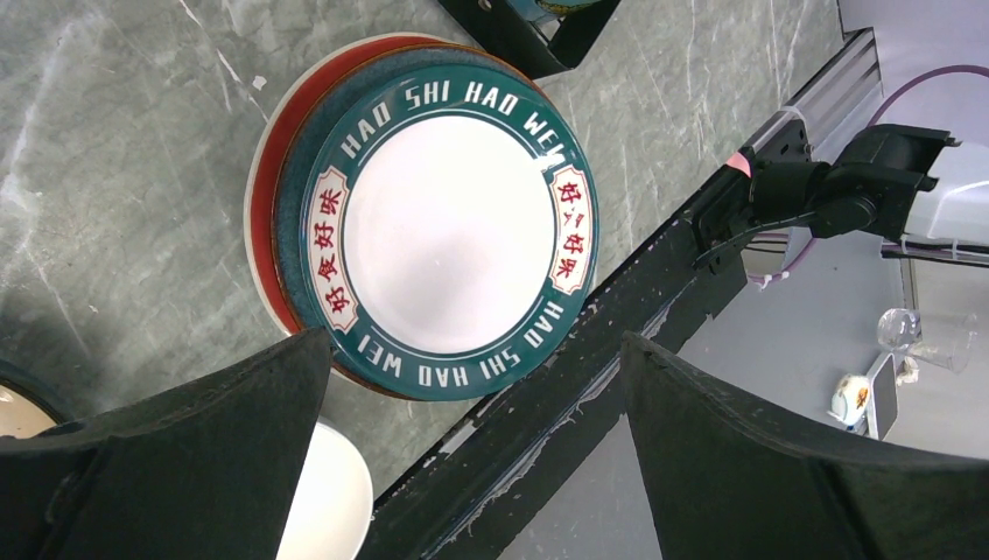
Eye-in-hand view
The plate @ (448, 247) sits 174 mm from the gripper's fingertips.
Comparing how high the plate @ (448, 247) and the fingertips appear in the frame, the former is higher.
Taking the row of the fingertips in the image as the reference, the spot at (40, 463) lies below it.
